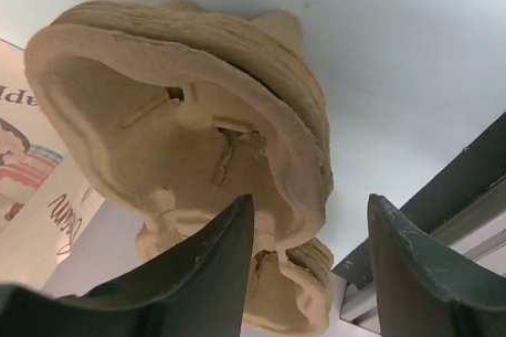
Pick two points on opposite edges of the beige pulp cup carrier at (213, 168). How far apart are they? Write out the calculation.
True span ~ 9.2 cm
Edges: (81, 168), (330, 168)
Span in pixels = 330 - 81 = 249 px
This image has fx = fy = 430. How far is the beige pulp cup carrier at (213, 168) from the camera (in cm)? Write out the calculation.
Depth = focal length * true span / span in pixels = 430 * 9.2 / 249 = 15.9 cm
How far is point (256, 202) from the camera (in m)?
0.18
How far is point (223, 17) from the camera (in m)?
0.13
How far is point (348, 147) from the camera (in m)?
0.22
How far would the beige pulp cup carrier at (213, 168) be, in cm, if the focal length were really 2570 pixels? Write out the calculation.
Depth = focal length * true span / span in pixels = 2570 * 9.2 / 249 = 95.0 cm
